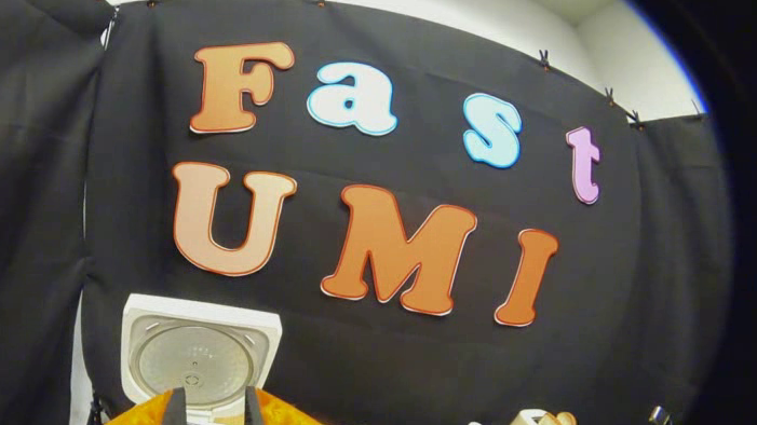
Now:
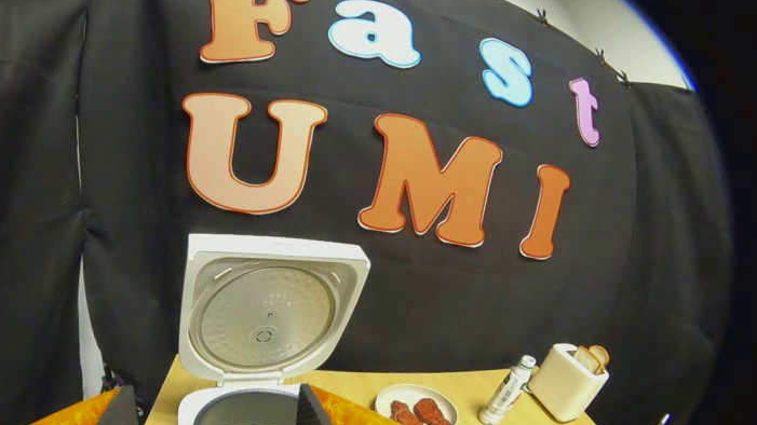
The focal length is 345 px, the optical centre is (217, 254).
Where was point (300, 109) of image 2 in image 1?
[272, 181]
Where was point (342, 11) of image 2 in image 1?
[324, 76]
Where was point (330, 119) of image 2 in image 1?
[300, 190]
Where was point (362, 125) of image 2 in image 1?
[329, 196]
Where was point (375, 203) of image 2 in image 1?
[338, 271]
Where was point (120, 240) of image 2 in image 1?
[114, 285]
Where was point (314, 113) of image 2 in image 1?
[285, 185]
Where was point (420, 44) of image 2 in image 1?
[398, 108]
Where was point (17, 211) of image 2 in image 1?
[24, 254]
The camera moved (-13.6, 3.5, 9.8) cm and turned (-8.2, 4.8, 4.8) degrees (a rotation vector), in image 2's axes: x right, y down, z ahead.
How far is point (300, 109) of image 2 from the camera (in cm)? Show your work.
Same point in image 1: (272, 181)
Lens distortion: too large to triangulate
Depth ≈ 68.9 cm
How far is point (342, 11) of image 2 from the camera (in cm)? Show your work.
Same point in image 1: (324, 76)
Lens distortion: too large to triangulate
Depth ≈ 59.2 cm
